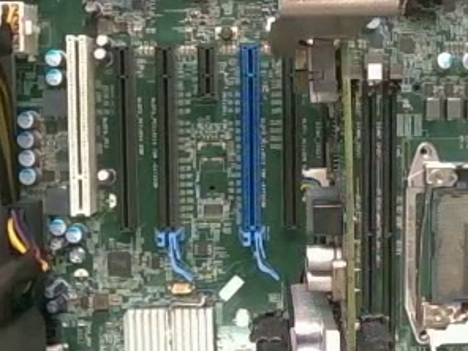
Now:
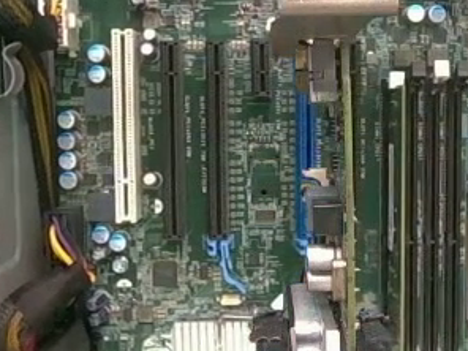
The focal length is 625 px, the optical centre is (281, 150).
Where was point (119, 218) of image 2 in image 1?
[74, 212]
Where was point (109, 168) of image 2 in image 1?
[66, 165]
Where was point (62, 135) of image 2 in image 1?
[21, 134]
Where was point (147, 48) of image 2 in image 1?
[101, 53]
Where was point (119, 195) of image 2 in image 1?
[74, 190]
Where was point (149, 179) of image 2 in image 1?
[102, 175]
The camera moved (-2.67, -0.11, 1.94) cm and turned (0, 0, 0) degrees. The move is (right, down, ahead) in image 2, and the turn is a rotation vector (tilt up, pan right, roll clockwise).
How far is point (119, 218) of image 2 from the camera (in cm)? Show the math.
In image 1: (74, 212)
Lens distortion: small
Without the rotation = (74, 212) rotated by (0, 0, 0) degrees = (74, 212)
Shift in x = 74 - 119 = -45 px
Pixels from centre = 74 - 281 = -207 px
Depth = (focal length * move right - pixels from centre * move ahead) / shift = (625 * (-2.67) - (-207) * 1.94) / (-45) = (-1668.75 - (-401.58)) / (-45) = -1267.17 / (-45) = 28.2 cm
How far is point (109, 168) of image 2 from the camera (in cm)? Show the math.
In image 1: (66, 165)
Lens distortion: small
Without the rotation = (66, 165) rotated by (0, 0, 0) degrees = (66, 165)
Shift in x = 66 - 109 = -43 px
Pixels from centre = 66 - 281 = -215 px
Depth = (focal length * move right - pixels from centre * move ahead) / shift = (625 * (-2.67) - (-215) * 1.94) / (-43) = (-1668.75 - (-417.1)) / (-43) = -1251.65 / (-43) = 29.1 cm
